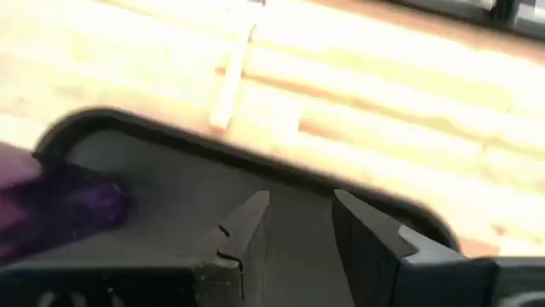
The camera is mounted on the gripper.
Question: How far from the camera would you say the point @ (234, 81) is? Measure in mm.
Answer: 322 mm

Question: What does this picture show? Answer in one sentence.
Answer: A gripper's two dark jaws are held over a black tray with rounded corners on a light wooden surface, with a blurry purple object at the left.

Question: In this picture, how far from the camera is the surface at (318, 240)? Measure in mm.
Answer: 294 mm

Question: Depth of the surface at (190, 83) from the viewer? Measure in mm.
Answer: 321 mm

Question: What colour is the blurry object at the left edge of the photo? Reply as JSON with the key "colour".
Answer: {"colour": "purple"}

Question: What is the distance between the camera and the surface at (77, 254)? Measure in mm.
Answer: 290 mm

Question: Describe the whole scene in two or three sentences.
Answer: A dark tray with rounded corners and a raised rim sits on a brightly lit, pale wooden surface. Two dark gripper jaws reach in from the bottom of the view, and a blurry purple item is at the left. Part of another dark object shows in the top right corner.

